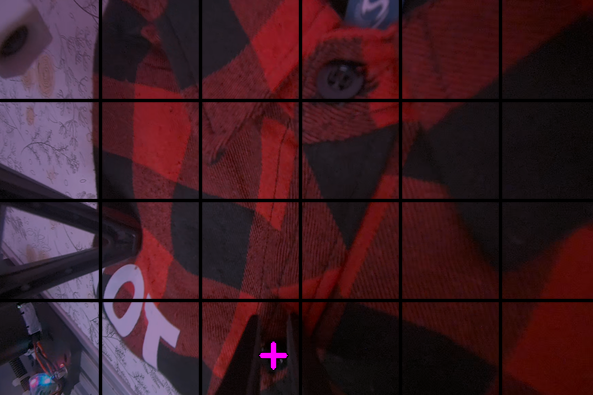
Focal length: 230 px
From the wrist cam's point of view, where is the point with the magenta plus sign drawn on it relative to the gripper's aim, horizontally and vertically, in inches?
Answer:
0.0 inches to the right and 0.2 inches down, roughly.
